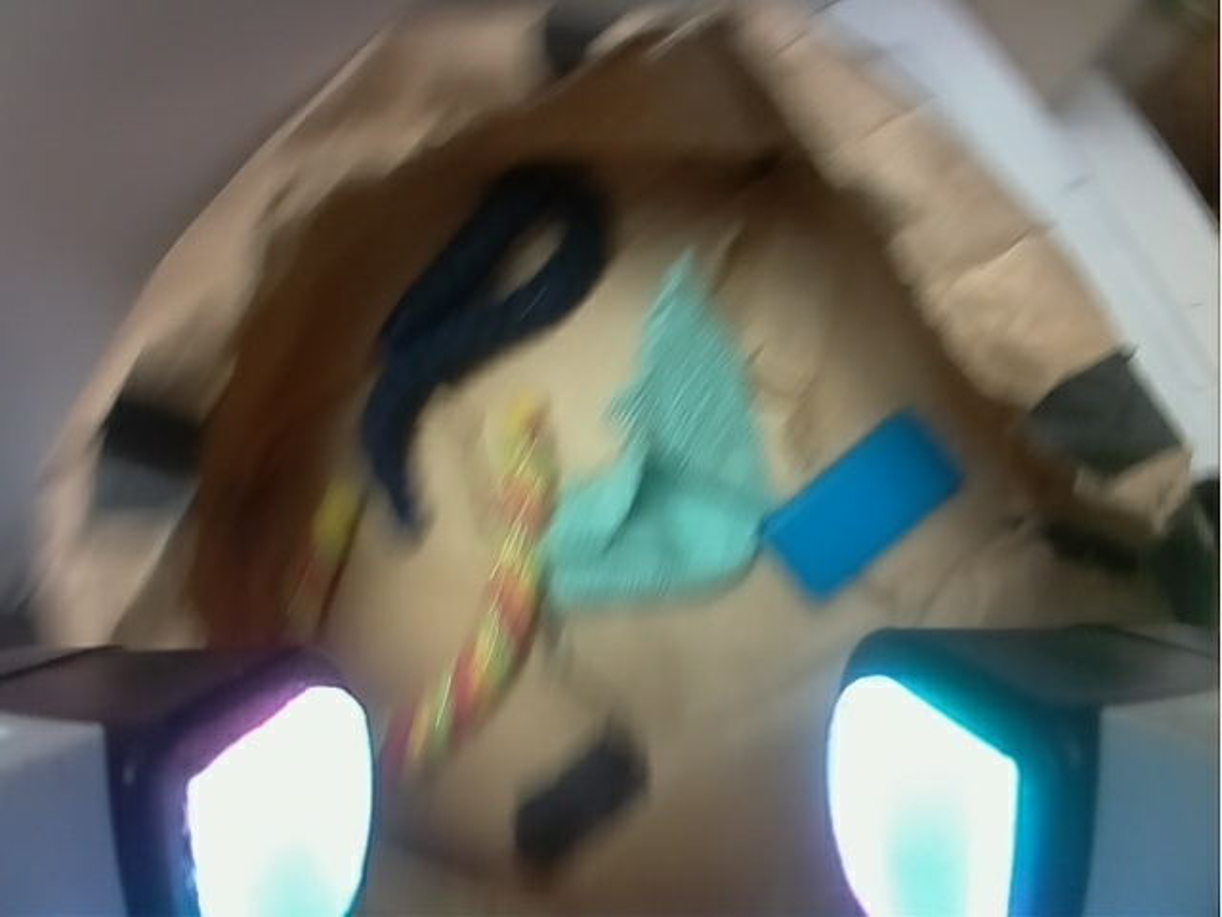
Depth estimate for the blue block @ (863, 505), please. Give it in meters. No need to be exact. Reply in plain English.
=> The camera is separated from the blue block @ (863, 505) by 0.20 m.
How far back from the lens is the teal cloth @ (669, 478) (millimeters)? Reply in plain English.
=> The estimated depth of the teal cloth @ (669, 478) from the camera is 198 mm.
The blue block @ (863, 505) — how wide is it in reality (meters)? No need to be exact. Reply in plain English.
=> Measured across, the blue block @ (863, 505) comes to 0.03 m.
